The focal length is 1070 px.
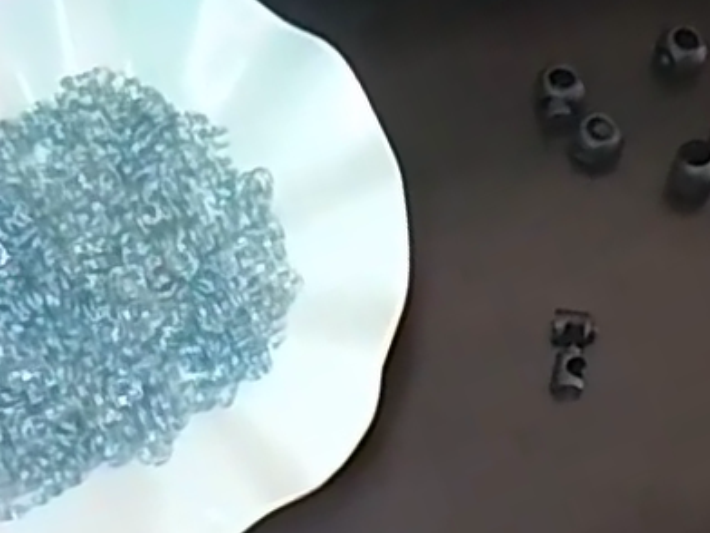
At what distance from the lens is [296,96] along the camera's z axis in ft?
1.08

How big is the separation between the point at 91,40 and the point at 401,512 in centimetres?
17.3

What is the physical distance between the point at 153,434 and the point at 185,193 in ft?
0.24

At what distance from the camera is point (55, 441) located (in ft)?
0.98

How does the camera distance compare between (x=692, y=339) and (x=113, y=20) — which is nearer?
(x=692, y=339)

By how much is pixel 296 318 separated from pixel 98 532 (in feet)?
0.25

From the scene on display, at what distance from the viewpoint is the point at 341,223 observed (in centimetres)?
31.3

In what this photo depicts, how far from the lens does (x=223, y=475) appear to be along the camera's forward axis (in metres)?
0.29

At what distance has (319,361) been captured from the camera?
29.9cm

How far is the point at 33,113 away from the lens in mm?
341

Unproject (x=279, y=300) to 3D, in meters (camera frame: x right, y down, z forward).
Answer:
(-0.021, 0.010, 0.311)

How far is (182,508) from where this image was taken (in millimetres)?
286

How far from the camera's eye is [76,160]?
1.096 ft

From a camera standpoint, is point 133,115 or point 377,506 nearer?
point 377,506

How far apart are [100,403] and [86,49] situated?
11.3cm

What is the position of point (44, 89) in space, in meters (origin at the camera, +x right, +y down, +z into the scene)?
(-0.095, -0.054, 0.343)

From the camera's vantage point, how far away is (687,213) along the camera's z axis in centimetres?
32.9

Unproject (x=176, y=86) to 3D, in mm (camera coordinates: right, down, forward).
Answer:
(-54, -56, 340)

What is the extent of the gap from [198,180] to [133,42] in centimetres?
5.0

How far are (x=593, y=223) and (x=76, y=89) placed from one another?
165mm
